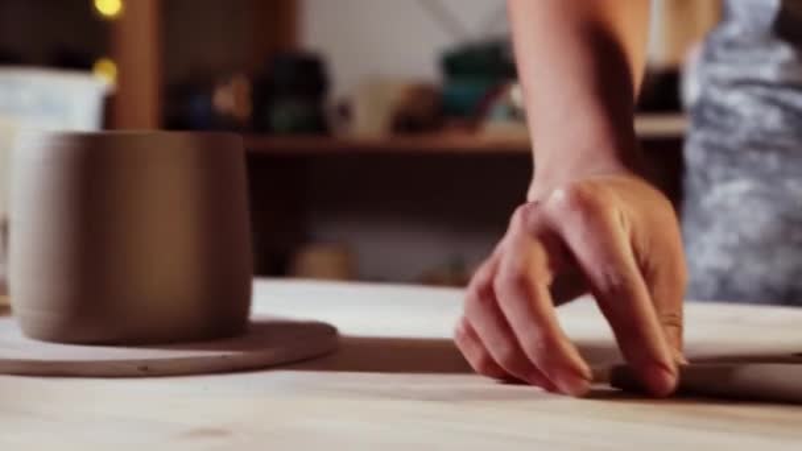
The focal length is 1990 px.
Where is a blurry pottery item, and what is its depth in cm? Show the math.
Position in the image: (131, 238)
Opposite edges: (12, 235), (249, 240)
Size in pixels = √((249 - 12)² + (240 - 235)²) = 237 px
Actual size ≈ 11.0 cm
Depth = focal length × actual size / size in pixels = 1990 × 11.0 / 237 = 92.4 cm
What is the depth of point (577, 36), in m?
1.036
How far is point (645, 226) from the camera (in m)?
0.892
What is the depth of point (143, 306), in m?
0.919
